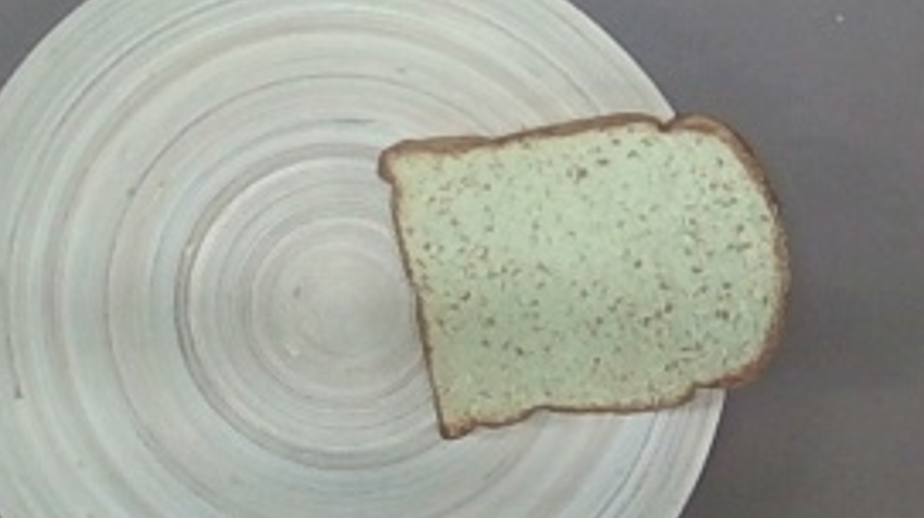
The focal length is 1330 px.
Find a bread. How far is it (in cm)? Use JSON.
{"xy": [598, 264], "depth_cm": 48.3}
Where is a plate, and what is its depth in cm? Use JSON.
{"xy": [172, 298], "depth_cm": 52.1}
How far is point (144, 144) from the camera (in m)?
0.505
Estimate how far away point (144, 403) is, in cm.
52.1
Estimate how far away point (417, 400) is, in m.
0.529
